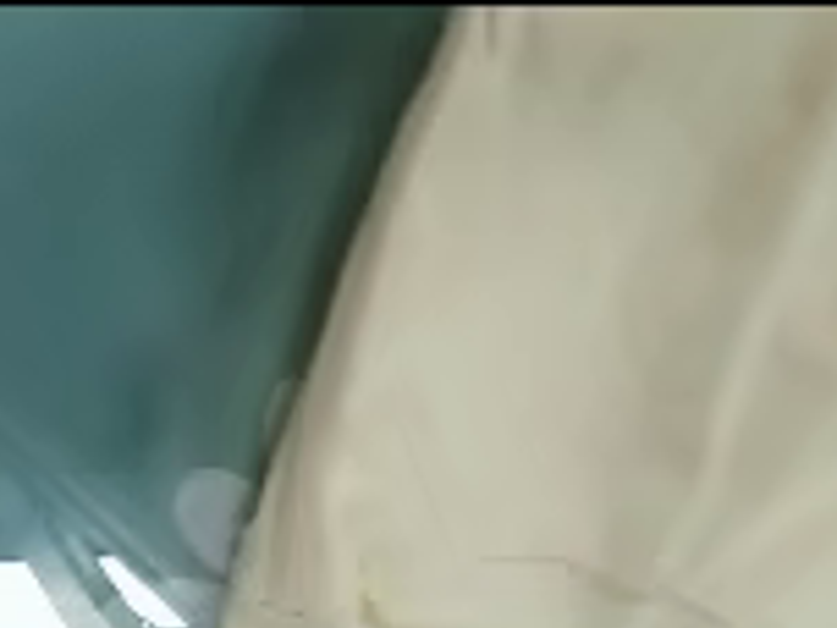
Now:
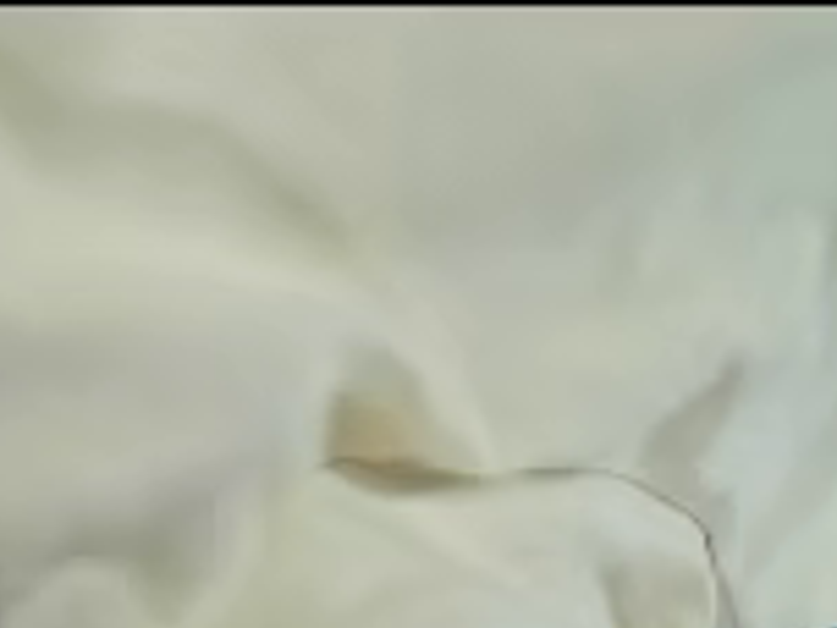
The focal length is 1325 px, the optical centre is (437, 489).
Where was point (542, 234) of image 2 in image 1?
[466, 476]
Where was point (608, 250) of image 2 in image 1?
[522, 473]
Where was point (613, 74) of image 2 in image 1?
[511, 364]
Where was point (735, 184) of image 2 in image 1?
[625, 405]
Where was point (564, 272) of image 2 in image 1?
[487, 495]
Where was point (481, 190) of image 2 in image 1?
[414, 460]
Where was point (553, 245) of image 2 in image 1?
[476, 480]
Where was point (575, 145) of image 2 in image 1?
[485, 416]
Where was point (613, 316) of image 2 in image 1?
[530, 518]
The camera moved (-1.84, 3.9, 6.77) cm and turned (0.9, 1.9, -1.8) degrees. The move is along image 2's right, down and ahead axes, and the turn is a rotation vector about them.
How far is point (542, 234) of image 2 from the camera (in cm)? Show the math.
In image 1: (466, 476)
Lens distortion: small
With the camera's turn undone = (466, 476) rotated by (-0.9, -1.9, 1.8) degrees = (422, 497)
Disparity in y = 497 − 234 = 263 px
Pixels from centre = 497 − 489 = 8 px
Depth = (focal length × move down − pixels from centre × move ahead) / disparity = (1325 × 3.9 − 8 × 6.77) / 263 = (5167.5 − 54.16) / 263 = 5113.34 / 263 = 19.4 cm
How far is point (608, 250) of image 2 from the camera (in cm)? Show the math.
In image 1: (522, 473)
Lens distortion: small
With the camera's turn undone = (522, 473) rotated by (-0.9, -1.9, 1.8) degrees = (478, 496)
Disparity in y = 496 − 250 = 246 px
Pixels from centre = 496 − 489 = 7 px
Depth = (focal length × move down − pixels from centre × move ahead) / disparity = (1325 × 3.9 − 7 × 6.77) / 246 = (5167.5 − 47.39) / 246 = 5120.11 / 246 = 20.8 cm
